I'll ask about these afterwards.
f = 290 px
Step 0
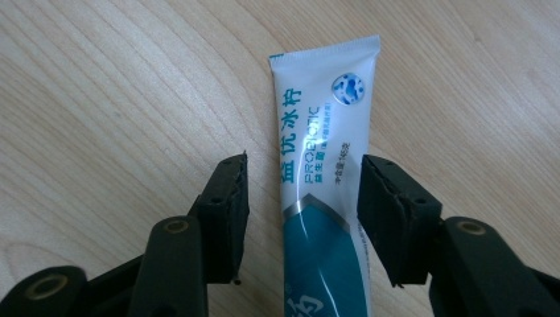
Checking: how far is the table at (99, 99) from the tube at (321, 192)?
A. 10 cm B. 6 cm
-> A
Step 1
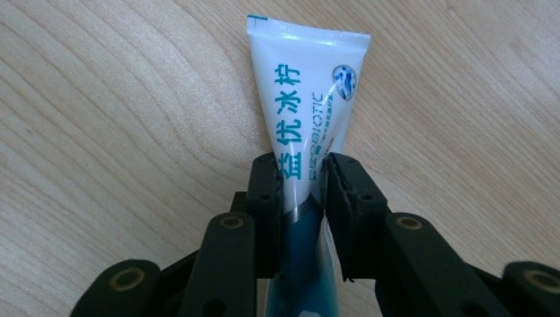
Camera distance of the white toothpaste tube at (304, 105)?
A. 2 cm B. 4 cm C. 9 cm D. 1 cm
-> C
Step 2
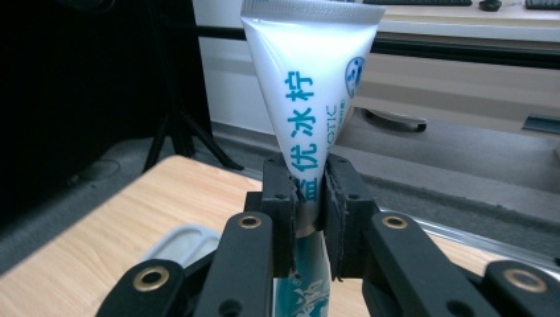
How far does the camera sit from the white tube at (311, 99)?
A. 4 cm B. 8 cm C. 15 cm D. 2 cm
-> B
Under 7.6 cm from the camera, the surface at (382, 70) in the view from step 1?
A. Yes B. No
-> B
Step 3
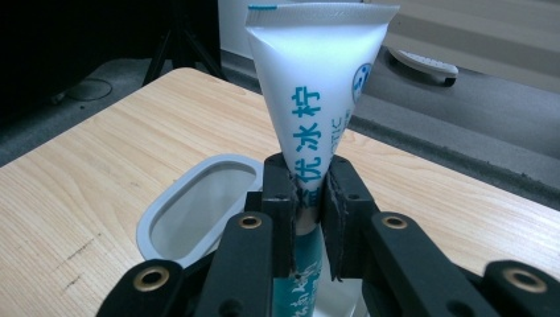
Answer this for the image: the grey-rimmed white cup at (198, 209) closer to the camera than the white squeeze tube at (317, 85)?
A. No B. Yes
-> A
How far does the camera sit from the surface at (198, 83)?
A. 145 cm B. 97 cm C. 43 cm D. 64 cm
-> C
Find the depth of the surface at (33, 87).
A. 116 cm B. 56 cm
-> A
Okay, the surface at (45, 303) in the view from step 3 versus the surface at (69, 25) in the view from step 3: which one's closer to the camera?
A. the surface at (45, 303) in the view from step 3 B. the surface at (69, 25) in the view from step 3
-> A
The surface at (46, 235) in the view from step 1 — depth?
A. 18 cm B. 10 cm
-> B
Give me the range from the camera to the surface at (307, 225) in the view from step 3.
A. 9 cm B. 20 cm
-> A
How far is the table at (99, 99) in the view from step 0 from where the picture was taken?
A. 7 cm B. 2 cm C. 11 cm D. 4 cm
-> C
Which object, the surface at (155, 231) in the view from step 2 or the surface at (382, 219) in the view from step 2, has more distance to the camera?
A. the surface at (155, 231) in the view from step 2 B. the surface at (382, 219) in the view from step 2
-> A
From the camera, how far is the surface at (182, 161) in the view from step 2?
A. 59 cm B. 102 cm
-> A
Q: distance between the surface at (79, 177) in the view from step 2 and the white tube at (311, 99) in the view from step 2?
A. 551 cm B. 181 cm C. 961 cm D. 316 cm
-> B
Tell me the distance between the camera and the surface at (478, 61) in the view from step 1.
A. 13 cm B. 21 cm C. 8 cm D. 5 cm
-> A
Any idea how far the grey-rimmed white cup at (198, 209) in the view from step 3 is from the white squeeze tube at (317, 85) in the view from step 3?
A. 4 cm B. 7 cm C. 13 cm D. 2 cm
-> C
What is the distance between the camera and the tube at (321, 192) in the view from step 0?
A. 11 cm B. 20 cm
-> A
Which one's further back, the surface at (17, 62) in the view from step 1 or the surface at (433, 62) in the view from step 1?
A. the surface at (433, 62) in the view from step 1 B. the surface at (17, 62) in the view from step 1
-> A
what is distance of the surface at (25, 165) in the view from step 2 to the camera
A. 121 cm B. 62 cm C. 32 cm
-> A
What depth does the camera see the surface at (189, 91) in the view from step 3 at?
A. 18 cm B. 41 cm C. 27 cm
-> B
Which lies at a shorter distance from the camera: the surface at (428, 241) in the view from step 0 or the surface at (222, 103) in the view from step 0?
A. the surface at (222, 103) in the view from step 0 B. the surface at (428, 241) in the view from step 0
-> B
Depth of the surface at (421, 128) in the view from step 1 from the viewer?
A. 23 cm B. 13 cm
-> B
